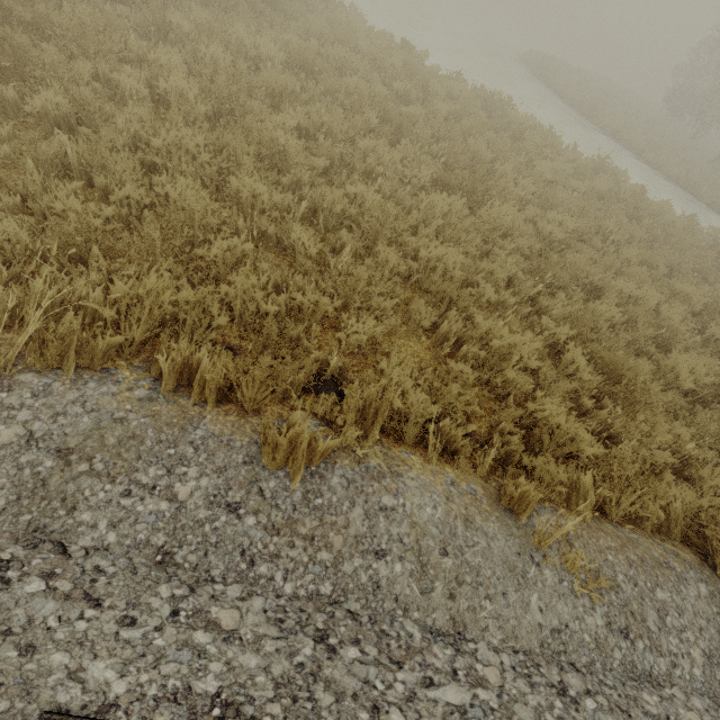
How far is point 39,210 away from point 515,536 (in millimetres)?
5121

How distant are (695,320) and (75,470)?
10.2 m

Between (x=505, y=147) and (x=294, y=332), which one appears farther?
(x=505, y=147)

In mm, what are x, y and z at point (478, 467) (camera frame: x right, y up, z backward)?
(1122, -1016, -3404)

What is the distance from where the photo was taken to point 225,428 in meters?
2.56

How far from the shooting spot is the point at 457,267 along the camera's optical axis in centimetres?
480

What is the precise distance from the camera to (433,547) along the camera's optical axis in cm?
252

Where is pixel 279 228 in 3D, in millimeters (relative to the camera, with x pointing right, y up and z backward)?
(-984, 1603, -4402)

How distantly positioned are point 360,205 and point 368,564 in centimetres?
519

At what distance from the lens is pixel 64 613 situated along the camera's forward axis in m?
1.63

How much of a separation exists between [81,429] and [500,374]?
397cm

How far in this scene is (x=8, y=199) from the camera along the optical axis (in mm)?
3289

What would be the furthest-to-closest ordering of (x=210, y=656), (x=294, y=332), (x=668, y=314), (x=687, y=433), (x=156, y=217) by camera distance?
(x=668, y=314)
(x=687, y=433)
(x=156, y=217)
(x=294, y=332)
(x=210, y=656)

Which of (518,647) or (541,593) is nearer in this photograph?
(518,647)

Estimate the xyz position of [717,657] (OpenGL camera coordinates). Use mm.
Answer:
(2814, -2344, -2836)

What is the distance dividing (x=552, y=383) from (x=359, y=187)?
147 inches

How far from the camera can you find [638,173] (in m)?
17.0

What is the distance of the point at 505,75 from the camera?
19484mm

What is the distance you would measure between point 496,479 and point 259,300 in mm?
2860

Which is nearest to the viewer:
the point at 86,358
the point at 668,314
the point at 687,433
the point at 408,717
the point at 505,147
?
the point at 408,717

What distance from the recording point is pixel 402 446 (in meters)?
3.38

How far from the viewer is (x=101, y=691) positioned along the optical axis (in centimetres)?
151
